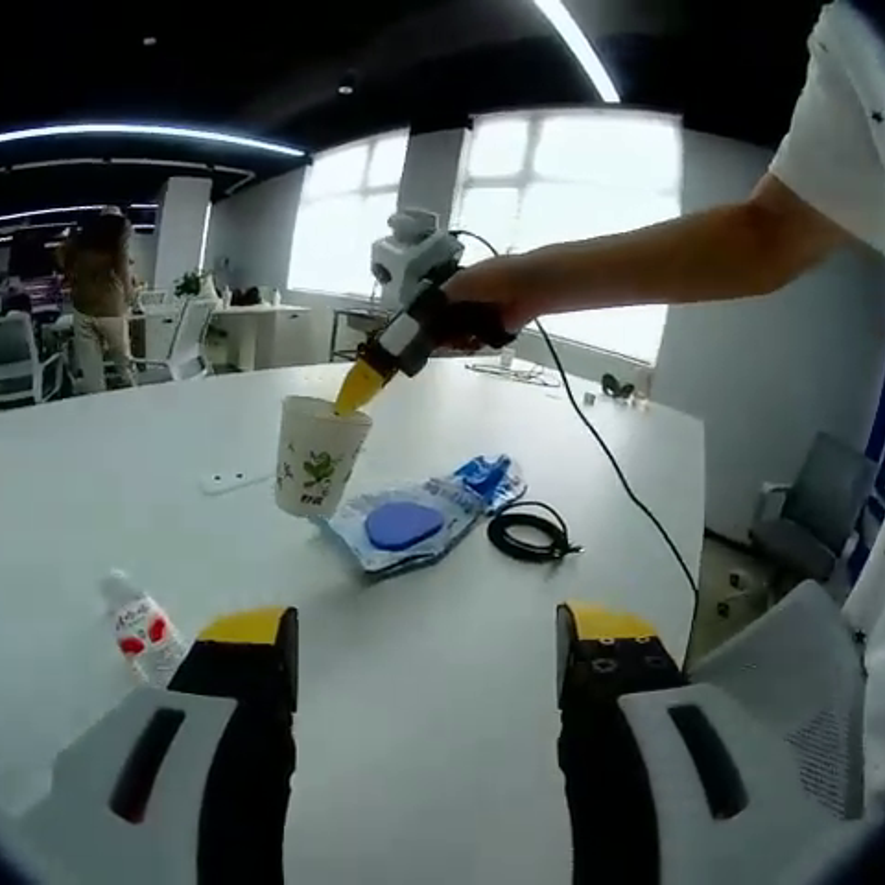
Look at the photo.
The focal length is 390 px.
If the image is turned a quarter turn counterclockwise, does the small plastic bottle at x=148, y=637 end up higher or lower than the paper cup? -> lower
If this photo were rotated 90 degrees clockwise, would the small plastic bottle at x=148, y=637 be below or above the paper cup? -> above
